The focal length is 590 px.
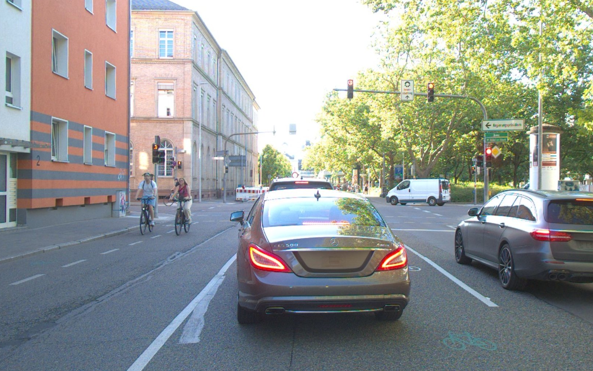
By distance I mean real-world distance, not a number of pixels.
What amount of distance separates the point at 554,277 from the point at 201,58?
4381cm

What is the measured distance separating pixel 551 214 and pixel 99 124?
1962cm

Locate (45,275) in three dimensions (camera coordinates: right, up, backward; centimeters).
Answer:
(-429, -147, -1032)

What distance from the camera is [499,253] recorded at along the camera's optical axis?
9.41m

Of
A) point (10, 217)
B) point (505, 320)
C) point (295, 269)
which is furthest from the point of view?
point (10, 217)

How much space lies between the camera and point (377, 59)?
46900mm

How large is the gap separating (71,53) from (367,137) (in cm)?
4905

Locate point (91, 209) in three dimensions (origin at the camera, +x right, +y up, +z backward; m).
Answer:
(-8.00, -0.89, -23.41)

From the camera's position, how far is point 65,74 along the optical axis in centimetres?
2081

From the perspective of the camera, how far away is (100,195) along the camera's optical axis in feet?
78.8

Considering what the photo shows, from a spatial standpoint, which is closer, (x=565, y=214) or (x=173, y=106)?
(x=565, y=214)

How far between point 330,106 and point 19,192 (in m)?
54.3

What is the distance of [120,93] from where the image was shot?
26349 millimetres

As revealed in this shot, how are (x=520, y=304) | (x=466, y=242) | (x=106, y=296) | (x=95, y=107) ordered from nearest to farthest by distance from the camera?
(x=520, y=304)
(x=106, y=296)
(x=466, y=242)
(x=95, y=107)

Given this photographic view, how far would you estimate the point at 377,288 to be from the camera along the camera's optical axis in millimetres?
5676

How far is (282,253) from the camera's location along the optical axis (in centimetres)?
570

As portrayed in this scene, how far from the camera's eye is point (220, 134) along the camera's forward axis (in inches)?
2240

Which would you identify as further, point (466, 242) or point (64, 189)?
point (64, 189)

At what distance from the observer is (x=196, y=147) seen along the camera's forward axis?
47.0 metres

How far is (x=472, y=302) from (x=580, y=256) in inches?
61.2

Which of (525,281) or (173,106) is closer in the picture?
(525,281)

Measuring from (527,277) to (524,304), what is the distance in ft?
2.69

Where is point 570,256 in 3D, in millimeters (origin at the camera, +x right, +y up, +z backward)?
(3661, -899, -7718)
